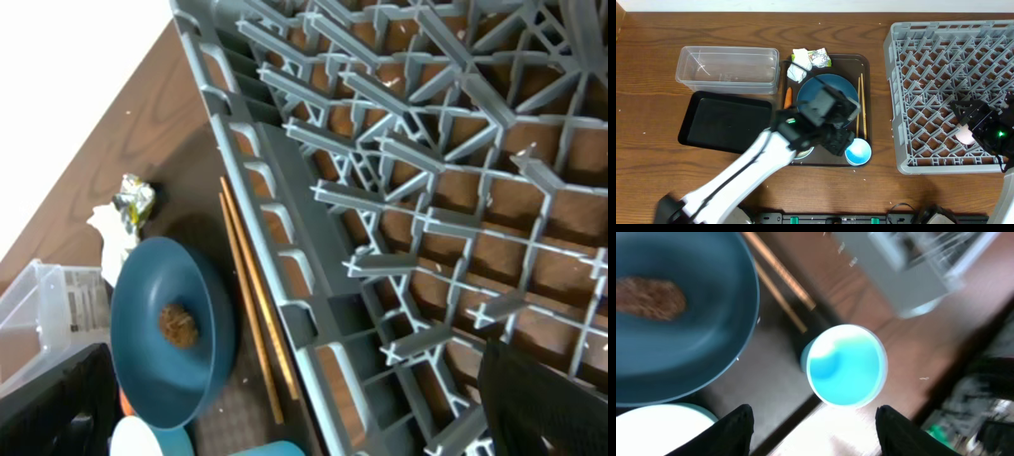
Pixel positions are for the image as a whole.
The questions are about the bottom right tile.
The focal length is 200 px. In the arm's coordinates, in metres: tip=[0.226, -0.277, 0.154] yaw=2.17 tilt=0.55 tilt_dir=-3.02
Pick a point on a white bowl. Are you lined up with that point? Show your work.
White bowl: pixel (659, 431)
Going straight down, the gripper lands at: (779, 374)
Offset right in the picture ≈ -0.120 m
Offset up in the picture ≈ -0.052 m
Picture right, in the arm's axes = (cos(yaw), sin(yaw)) = (cos(2.17), sin(2.17)) = (-0.564, 0.826)
Picture up, in the arm's axes = (-sin(yaw), cos(yaw)) = (-0.826, -0.564)
Move = offset right × picture right + offset up × picture up = -0.120 × (-0.564, 0.826) + (-0.052) × (-0.826, -0.564) = (0.111, -0.070) m
New position = tip + move = (0.226, -0.277) + (0.111, -0.070) = (0.337, -0.347) m
Distance to move = √(0.111² + (-0.070)²) = 0.131 m
Lined up (within 0.02 m)? 0.131 ≥ 0.02, so no
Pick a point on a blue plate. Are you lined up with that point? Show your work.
Blue plate: pixel (678, 338)
Going straight down, the gripper lands at: (779, 374)
Offset right in the picture ≈ -0.112 m
Offset up in the picture ≈ 0.041 m
Picture right, in the arm's axes = (cos(yaw), sin(yaw)) = (cos(2.17), sin(2.17)) = (-0.564, 0.826)
Picture up, in the arm's axes = (-sin(yaw), cos(yaw)) = (-0.826, -0.564)
Move = offset right × picture right + offset up × picture up = -0.112 × (-0.564, 0.826) + 0.041 × (-0.826, -0.564) = (0.029, -0.116) m
New position = tip + move = (0.226, -0.277) + (0.029, -0.116) = (0.255, -0.393) m
Distance to move = √(0.029² + (-0.116)²) = 0.120 m
Lined up (within 0.02 m)? 0.120 ≥ 0.02, so no
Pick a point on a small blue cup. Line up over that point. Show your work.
Small blue cup: pixel (846, 364)
Going straight down, the gripper lands at: (779, 374)
Offset right in the picture ≈ 0.080 m
Offset up in the picture ≈ 0.014 m
Picture right, in the arm's axes = (cos(yaw), sin(yaw)) = (cos(2.17), sin(2.17)) = (-0.564, 0.826)
Picture up, in the arm's axes = (-sin(yaw), cos(yaw)) = (-0.826, -0.564)
Move = offset right × picture right + offset up × picture up = 0.080 × (-0.564, 0.826) + 0.014 × (-0.826, -0.564) = (-0.057, 0.058) m
New position = tip + move = (0.226, -0.277) + (-0.057, 0.058) = (0.169, -0.219) m
Distance to move = √((-0.057)² + 0.058²) = 0.081 m
Already lined up (within 0.02 m)? 0.081 ≥ 0.02, so no
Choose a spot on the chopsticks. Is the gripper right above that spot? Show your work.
Chopsticks: pixel (785, 276)
Going straight down, the gripper lands at: (779, 374)
Offset right in the picture ≈ 0.006 m
Offset up in the picture ≈ 0.123 m
Picture right, in the arm's axes = (cos(yaw), sin(yaw)) = (cos(2.17), sin(2.17)) = (-0.564, 0.826)
Picture up, in the arm's axes = (-sin(yaw), cos(yaw)) = (-0.826, -0.564)
Move = offset right × picture right + offset up × picture up = 0.006 × (-0.564, 0.826) + 0.123 × (-0.826, -0.564) = (-0.105, -0.064) m
New position = tip + move = (0.226, -0.277) + (-0.105, -0.064) = (0.121, -0.341) m
Distance to move = √((-0.105)² + (-0.064)²) = 0.123 m
Lined up (within 0.02 m)? 0.123 ≥ 0.02, so no
